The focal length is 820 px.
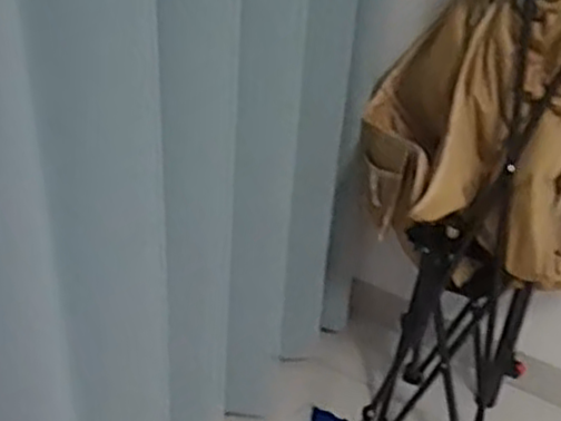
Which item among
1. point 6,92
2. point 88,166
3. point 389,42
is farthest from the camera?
point 389,42

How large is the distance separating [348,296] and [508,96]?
63.0cm

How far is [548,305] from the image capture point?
1.78 meters

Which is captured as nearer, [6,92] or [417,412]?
[6,92]

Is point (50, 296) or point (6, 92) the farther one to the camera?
point (50, 296)

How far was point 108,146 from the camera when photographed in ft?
3.17

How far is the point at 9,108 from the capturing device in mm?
872

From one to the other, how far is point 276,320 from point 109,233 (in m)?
0.48

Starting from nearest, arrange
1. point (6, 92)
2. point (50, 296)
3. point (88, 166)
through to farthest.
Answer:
point (6, 92), point (88, 166), point (50, 296)

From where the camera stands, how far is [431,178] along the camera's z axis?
1.20m

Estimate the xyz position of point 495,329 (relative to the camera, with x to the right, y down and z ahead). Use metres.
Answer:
(0.383, 0.211, 1.435)

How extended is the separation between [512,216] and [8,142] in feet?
2.32

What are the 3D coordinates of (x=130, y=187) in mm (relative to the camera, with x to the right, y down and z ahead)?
(-182, -28, 1029)

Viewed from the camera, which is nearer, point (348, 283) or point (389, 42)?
point (389, 42)

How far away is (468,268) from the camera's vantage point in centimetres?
133.0

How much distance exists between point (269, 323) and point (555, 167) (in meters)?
0.56

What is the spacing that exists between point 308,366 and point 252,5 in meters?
0.83

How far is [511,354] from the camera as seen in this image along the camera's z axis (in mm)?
1499

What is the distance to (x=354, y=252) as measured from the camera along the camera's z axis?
1.64m

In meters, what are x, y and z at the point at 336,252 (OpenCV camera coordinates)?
(0.112, 0.083, 1.630)

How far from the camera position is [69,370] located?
1.18 metres

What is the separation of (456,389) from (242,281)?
492mm

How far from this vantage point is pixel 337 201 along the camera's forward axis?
155.2 centimetres
